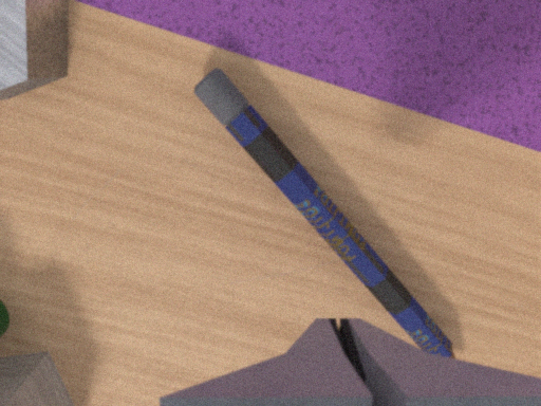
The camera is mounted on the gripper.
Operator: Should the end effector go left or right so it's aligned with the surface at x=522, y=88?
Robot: Right
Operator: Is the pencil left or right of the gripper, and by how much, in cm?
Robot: 0.3 cm to the left
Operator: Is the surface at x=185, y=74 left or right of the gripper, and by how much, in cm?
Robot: 4.5 cm to the left
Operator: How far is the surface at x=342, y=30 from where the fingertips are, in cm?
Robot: Around 8.5 cm
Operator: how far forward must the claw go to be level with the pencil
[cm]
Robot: Around 2.8 cm
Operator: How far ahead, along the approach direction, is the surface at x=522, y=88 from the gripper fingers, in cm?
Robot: Around 3.5 cm
